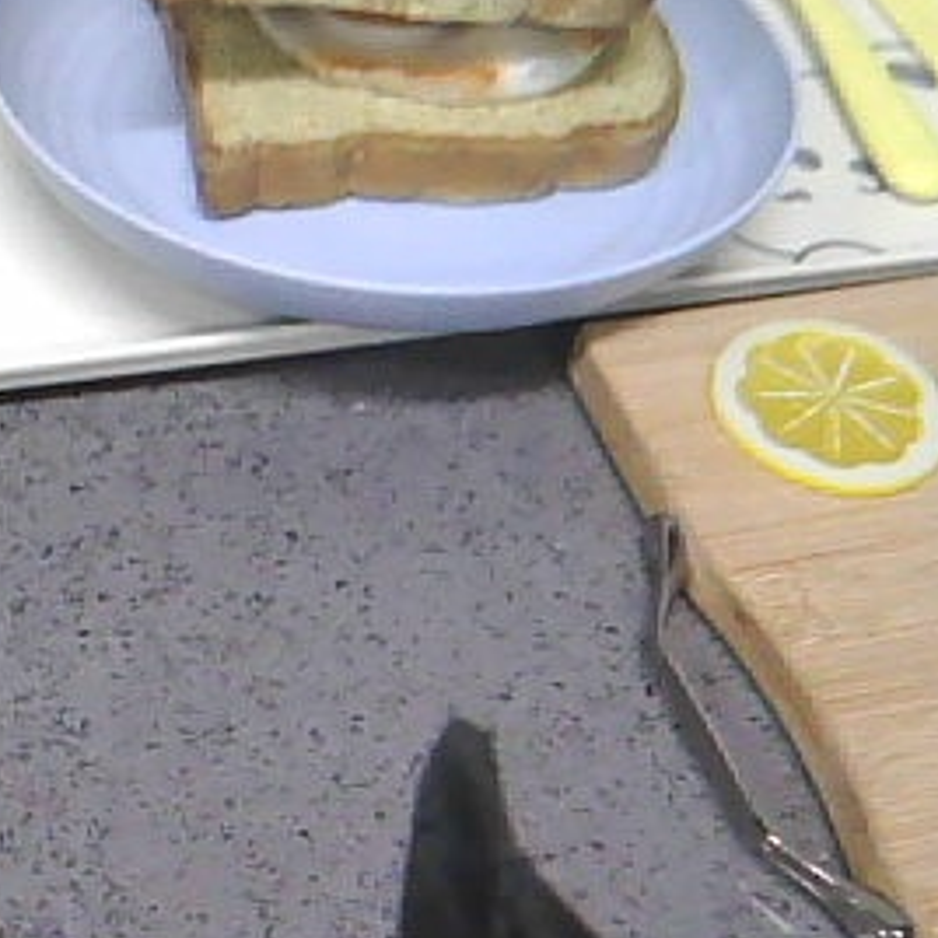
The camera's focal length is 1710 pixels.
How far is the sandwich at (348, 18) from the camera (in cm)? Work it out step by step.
Actual size ≈ 13.2 cm
Endpoints: (168, 29), (651, 2)
Size in pixels = √((651 − 168)² + (29 − 2)²) = 484 px
Distance = focal length × actual size / size in pixels = 1710 × 13.2 / 484 = 46.6 cm
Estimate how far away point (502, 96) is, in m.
0.46
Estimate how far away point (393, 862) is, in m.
0.35
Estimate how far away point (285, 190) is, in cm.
45.7
